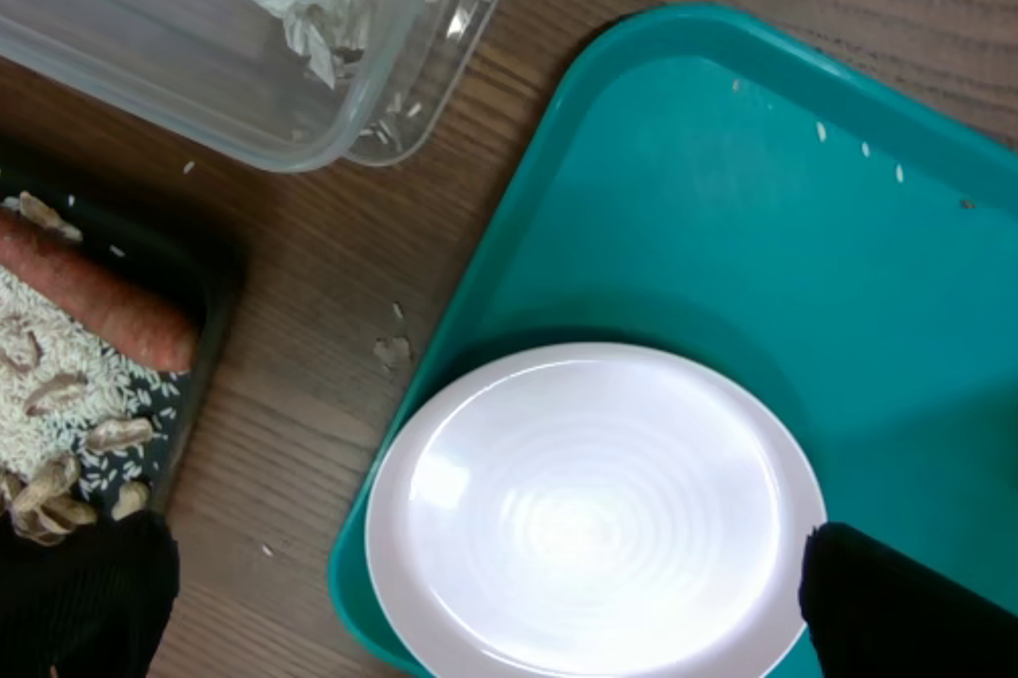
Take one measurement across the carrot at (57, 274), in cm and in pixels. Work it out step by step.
Physical span ~ 2.1 cm
Edges: (44, 294), (75, 249)
Apparent span = sqrt((75 - 44)**2 + (294 - 249)**2) = 55 px
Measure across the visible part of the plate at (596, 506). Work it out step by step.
Physical span ~ 19.0 cm
Edges: (369, 511), (824, 511)
Apparent span = 824 - 369 = 455 px
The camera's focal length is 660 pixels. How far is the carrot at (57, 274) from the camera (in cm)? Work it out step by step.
Depth = focal length * physical span / apparent span = 660 * 2.1 / 55 = 25.2 cm
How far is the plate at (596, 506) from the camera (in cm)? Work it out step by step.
Depth = focal length * physical span / apparent span = 660 * 19.0 / 455 = 27.6 cm
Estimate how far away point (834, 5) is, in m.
0.23
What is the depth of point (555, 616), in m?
0.30
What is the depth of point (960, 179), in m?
0.24
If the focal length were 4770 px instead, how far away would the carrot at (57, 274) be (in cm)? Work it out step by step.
Depth = focal length * physical span / apparent span = 4770 * 2.1 / 55 = 182.1 cm
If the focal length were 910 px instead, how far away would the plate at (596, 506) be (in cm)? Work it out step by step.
Depth = focal length * physical span / apparent span = 910 * 19.0 / 455 = 38.0 cm
